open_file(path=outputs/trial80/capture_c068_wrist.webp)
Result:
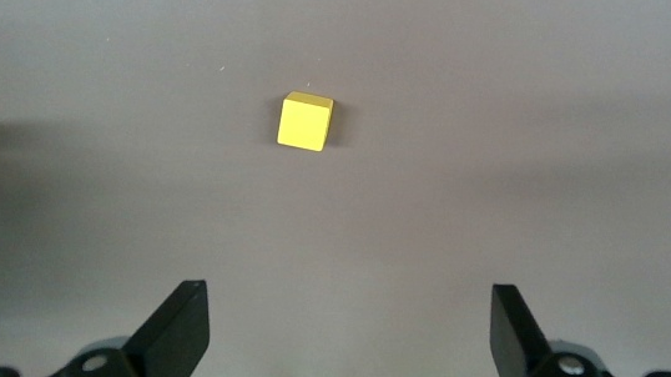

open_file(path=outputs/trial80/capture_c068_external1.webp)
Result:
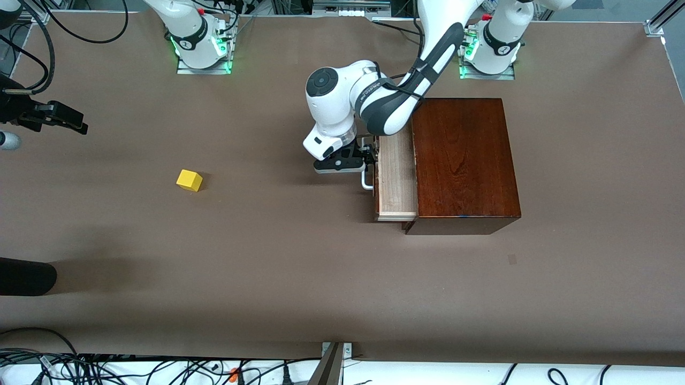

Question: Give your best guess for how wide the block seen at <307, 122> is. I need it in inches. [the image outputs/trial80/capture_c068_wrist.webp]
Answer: 2.1 inches wide.

